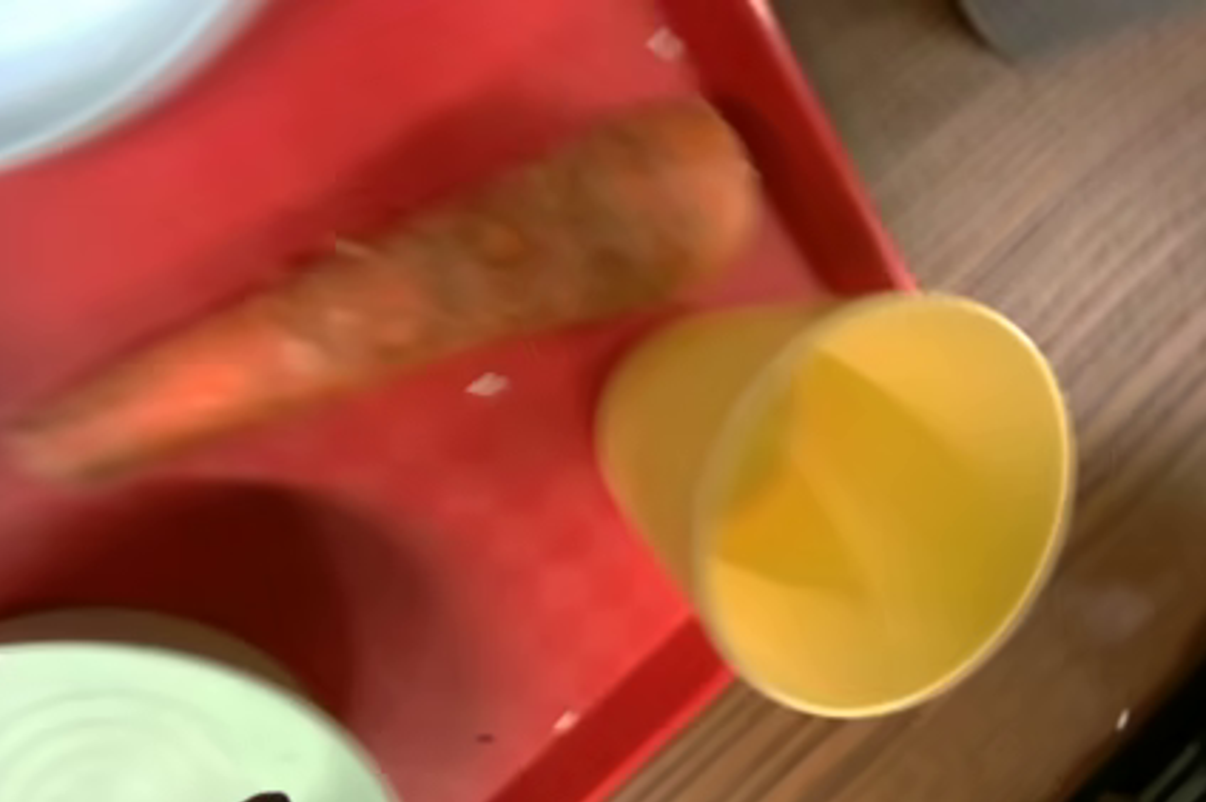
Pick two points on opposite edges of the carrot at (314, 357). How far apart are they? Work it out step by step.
True size ≈ 14.2 cm
Opposite edges: (52, 477), (746, 161)
Size in the image = √((746 - 52)² + (477 - 161)²) = 763 px
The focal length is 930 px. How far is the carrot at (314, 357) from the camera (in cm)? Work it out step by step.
Distance = focal length · true size / size in the image = 930 · 14.2 / 763 = 17.3 cm
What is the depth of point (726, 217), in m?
0.181
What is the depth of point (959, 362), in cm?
17.0
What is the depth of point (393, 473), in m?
0.205
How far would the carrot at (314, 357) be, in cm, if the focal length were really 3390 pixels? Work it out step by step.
Distance = focal length · true size / size in the image = 3390 · 14.2 / 763 = 63.1 cm
